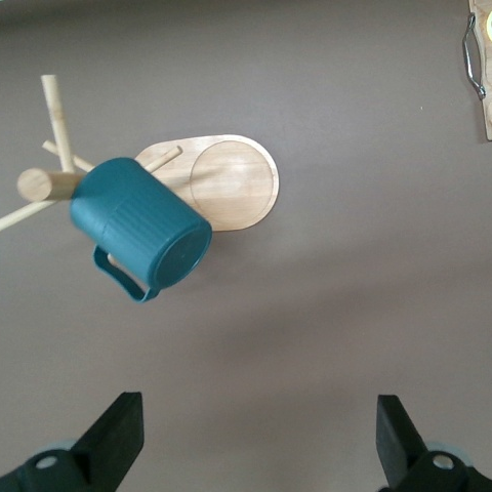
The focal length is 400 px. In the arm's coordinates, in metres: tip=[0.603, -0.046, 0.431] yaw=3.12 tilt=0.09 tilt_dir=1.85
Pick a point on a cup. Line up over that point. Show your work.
Cup: at (140, 229)
Where the gripper would land: (272, 241)
Error right in the picture ≈ -0.102 m
Error up in the picture ≈ 0.054 m
Picture right, in the arm's axes = (cos(yaw), sin(yaw)) = (cos(3.12), sin(3.12)) = (-1.000, 0.022)
Picture up, in the arm's axes = (-sin(yaw), cos(yaw)) = (-0.022, -1.000)
Move = error right * picture right + error up * picture up = -0.102 * (-1.000, 0.022) + 0.054 * (-0.022, -1.000) = (0.101, -0.056) m
New position = tip + move = (0.603, -0.046) + (0.101, -0.056) = (0.704, -0.102) m
Distance to move = sqrt(0.101^2 + (-0.056)^2) = 0.115 m
Lined up already (within 0.02 m)? 0.115 >= 0.02, so no
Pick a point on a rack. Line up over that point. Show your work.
Rack: at (229, 182)
Where the gripper would land: (272, 241)
Error right in the picture ≈ -0.059 m
Error up in the picture ≈ 0.087 m
Picture right, in the arm's axes = (cos(yaw), sin(yaw)) = (cos(3.12), sin(3.12)) = (-1.000, 0.022)
Picture up, in the arm's axes = (-sin(yaw), cos(yaw)) = (-0.022, -1.000)
Move = error right * picture right + error up * picture up = -0.059 * (-1.000, 0.022) + 0.087 * (-0.022, -1.000) = (0.057, -0.088) m
New position = tip + move = (0.603, -0.046) + (0.057, -0.088) = (0.660, -0.134) m
Distance to move = sqrt(0.057^2 + (-0.088)^2) = 0.105 m
Lined up already (within 0.02 m)? 0.105 >= 0.02, so no
